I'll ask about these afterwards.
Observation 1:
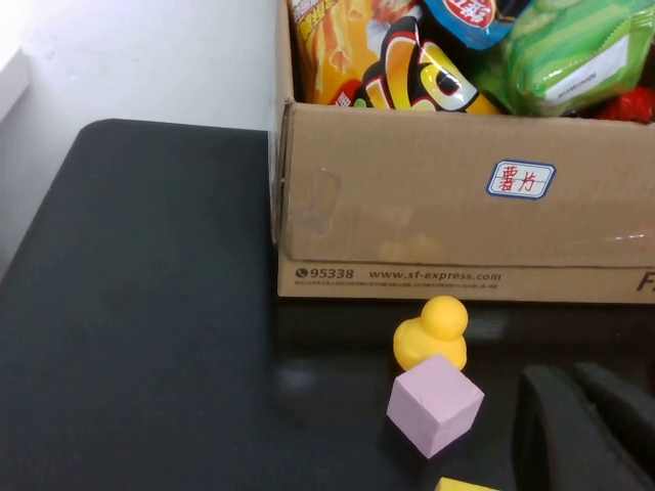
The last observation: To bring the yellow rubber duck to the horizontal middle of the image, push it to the left.
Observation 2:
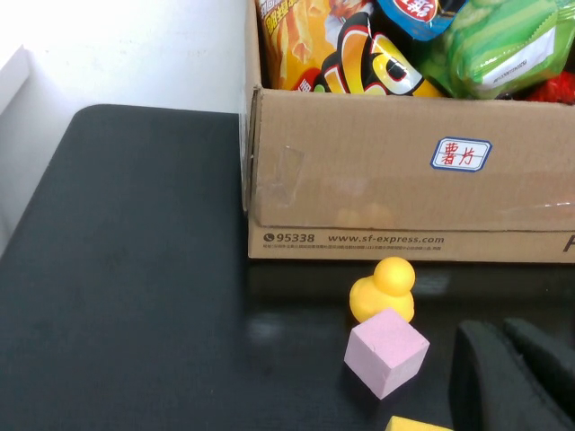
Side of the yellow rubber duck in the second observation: right.
